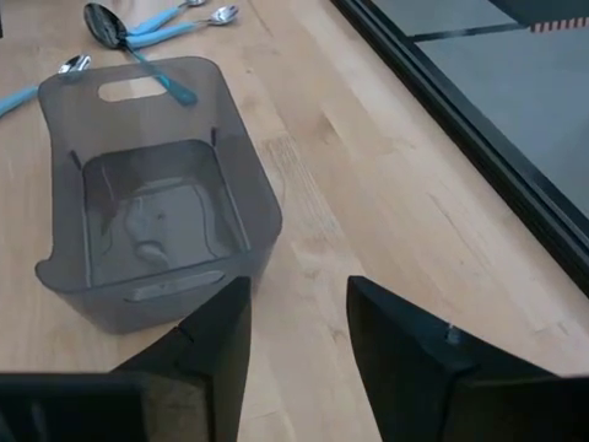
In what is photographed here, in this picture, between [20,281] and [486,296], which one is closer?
[20,281]

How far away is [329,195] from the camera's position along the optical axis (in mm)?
358

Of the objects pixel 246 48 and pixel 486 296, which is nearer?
pixel 486 296

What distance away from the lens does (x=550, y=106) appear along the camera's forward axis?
2022mm

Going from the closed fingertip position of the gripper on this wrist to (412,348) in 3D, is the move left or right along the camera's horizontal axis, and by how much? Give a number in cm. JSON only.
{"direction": "right", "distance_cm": 1.9}

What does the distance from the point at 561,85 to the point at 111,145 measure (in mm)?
2426

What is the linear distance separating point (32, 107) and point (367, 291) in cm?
41.8

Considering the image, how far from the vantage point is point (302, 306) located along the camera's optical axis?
292 millimetres

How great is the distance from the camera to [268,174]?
364mm

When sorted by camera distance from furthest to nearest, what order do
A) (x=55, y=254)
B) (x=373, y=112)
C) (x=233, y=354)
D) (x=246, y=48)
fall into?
(x=246, y=48), (x=373, y=112), (x=55, y=254), (x=233, y=354)

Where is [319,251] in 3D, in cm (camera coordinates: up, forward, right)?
(-2.4, 32.2, 1.9)

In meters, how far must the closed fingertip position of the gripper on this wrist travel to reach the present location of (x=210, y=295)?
0.15

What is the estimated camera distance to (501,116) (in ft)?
6.36

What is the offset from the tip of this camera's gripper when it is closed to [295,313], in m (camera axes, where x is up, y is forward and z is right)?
(-0.048, 0.178, -0.001)

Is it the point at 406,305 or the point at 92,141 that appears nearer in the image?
the point at 406,305

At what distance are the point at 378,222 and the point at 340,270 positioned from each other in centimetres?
6.1

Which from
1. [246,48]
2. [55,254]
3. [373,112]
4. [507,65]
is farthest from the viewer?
[507,65]

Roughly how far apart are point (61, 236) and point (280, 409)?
0.18 metres

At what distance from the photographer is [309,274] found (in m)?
0.31

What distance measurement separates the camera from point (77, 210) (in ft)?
0.98

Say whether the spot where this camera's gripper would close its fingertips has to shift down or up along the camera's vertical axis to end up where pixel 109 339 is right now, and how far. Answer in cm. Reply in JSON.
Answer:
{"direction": "down", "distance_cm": 6.1}

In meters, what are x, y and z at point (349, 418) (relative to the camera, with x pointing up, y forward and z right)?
(-0.123, 0.251, 0.033)

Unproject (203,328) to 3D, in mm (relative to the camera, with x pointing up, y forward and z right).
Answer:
(-20, 72, -17)

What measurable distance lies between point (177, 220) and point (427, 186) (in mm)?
228

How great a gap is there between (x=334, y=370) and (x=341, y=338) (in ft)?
0.08

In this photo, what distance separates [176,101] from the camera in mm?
339

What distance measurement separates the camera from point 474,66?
2.15 m
